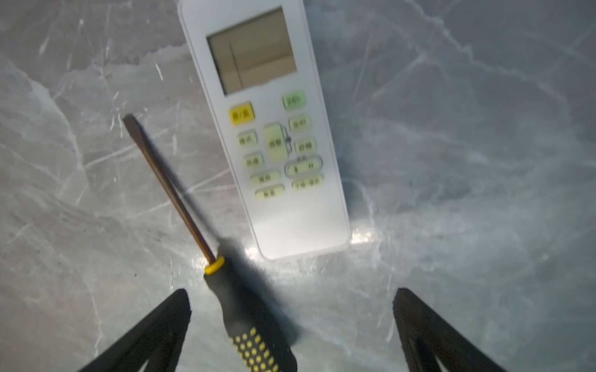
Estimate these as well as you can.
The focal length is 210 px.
**Question:** The screwdriver - right of the hand or not? True or false?
**Answer:** false

**Question:** Project the fingertip-to-white remote control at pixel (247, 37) vector onto the approach axis: how long is it? Give it in inches. A rough figure will do. Reply in plain English.
**Answer:** Roughly 2 inches ahead of the tips.

**Question:** The screwdriver: how far above or below the gripper axis, as the wrist camera sees it? Give it in inches. A rough figure will do. Reply in plain English.
**Answer:** Go 2 inches down.

